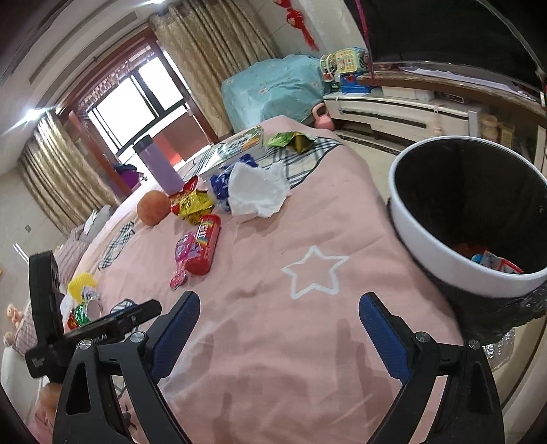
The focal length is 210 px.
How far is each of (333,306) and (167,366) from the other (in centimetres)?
12.1

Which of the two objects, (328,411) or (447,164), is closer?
(328,411)

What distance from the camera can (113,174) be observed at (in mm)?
1954

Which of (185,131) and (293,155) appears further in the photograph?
(185,131)

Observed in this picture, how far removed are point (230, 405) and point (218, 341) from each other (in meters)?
0.062

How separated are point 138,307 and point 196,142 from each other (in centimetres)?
391.0

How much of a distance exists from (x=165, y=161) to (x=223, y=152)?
16.9cm

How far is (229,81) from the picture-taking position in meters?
1.743

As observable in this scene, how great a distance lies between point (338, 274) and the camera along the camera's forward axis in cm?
16.6

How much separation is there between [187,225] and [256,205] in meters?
0.186

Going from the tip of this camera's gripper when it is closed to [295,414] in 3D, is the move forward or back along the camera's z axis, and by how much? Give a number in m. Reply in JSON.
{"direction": "back", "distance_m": 0.026}

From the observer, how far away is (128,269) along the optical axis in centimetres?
37.0

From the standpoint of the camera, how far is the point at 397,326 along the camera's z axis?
75 millimetres

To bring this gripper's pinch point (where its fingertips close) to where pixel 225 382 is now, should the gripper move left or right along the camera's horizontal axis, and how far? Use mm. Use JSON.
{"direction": "left", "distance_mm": 44}

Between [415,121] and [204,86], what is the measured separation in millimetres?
2117

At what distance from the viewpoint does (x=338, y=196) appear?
0.227 meters

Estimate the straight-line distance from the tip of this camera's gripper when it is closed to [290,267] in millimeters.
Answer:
66

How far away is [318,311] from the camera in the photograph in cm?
15.2

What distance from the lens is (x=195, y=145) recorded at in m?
3.405

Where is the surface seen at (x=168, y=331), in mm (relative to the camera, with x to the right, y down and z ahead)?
(-47, 41, 74)

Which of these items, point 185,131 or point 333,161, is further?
point 185,131

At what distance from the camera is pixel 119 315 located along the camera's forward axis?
14.1 cm

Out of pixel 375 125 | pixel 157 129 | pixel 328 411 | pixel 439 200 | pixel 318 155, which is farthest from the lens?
pixel 157 129

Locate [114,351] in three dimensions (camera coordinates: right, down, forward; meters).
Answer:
(-0.062, 0.045, 0.052)

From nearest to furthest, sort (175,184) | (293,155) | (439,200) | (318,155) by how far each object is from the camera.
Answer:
(439,200), (318,155), (293,155), (175,184)

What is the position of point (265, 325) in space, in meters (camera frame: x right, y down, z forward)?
(-0.011, 0.075, 0.163)

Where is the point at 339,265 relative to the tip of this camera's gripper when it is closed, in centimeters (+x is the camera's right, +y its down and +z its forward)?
(5.1, -1.1, 4.1)
